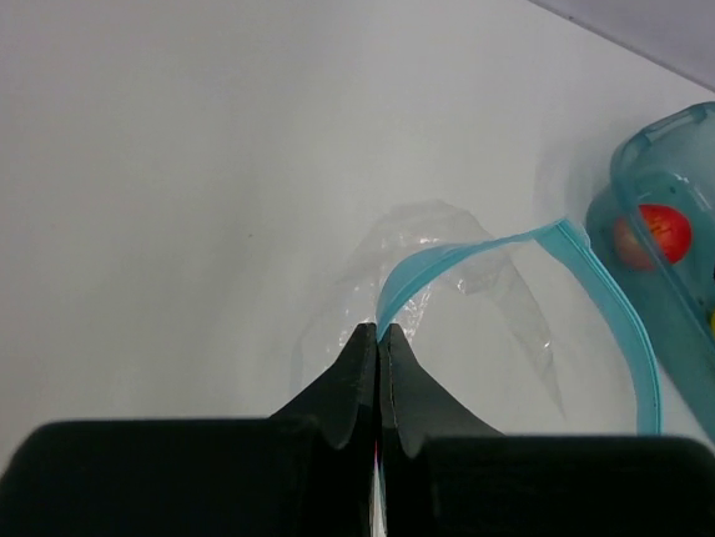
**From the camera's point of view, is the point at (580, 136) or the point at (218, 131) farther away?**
point at (580, 136)

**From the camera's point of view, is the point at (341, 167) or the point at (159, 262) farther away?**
point at (341, 167)

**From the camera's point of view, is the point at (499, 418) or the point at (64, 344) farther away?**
point at (499, 418)

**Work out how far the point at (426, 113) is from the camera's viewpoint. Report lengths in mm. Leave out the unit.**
480

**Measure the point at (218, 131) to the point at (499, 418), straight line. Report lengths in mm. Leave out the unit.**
336

